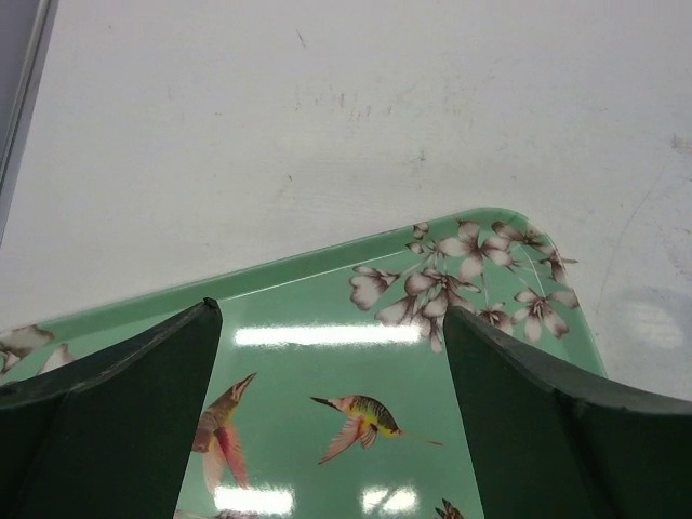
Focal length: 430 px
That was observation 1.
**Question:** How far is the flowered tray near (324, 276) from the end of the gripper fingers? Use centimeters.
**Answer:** 13.2 cm.

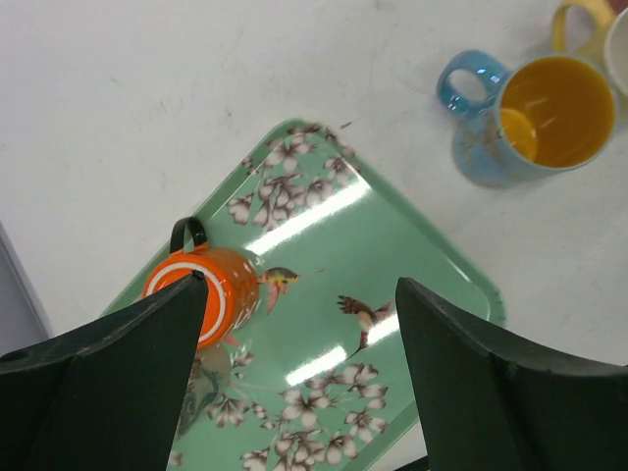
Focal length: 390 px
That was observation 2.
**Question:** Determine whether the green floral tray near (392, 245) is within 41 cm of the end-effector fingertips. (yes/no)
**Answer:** Yes.

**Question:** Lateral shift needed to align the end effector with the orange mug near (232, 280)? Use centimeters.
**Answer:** Left: 6.4 cm.

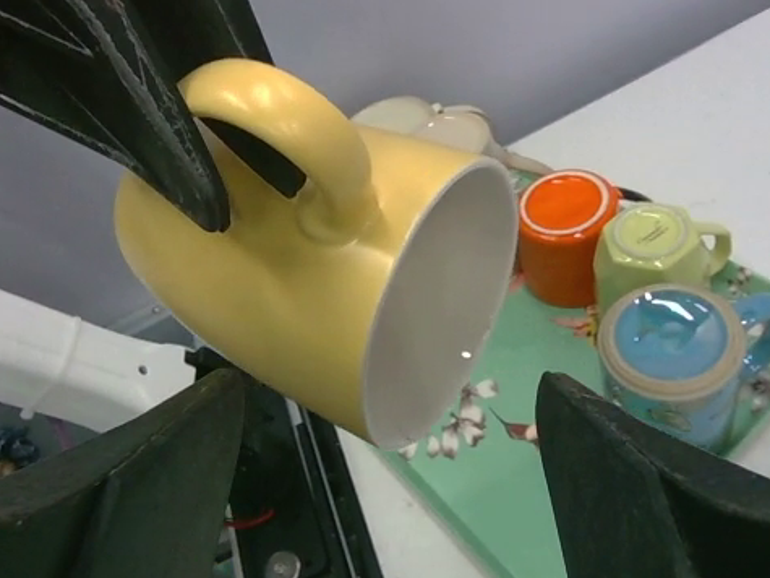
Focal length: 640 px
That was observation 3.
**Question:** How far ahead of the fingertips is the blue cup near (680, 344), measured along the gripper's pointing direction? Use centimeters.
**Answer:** 13.9 cm.

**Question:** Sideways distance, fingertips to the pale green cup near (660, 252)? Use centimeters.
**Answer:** Right: 17.2 cm.

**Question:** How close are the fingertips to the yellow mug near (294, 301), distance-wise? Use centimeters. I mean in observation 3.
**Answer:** 3.0 cm.

